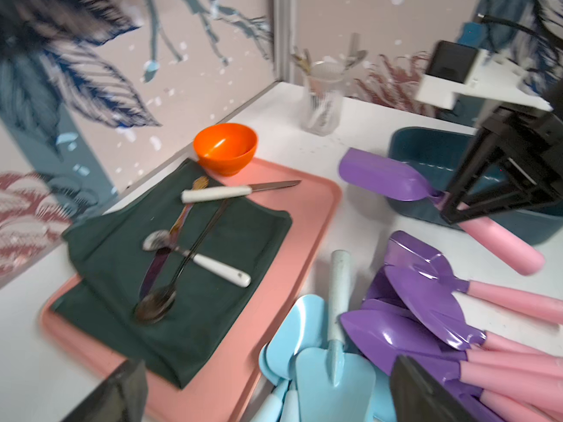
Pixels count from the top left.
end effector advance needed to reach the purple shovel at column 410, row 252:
0.25 m
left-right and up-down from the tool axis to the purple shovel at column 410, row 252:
right: 0.19 m, down: 0.14 m
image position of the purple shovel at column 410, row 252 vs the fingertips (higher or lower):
higher
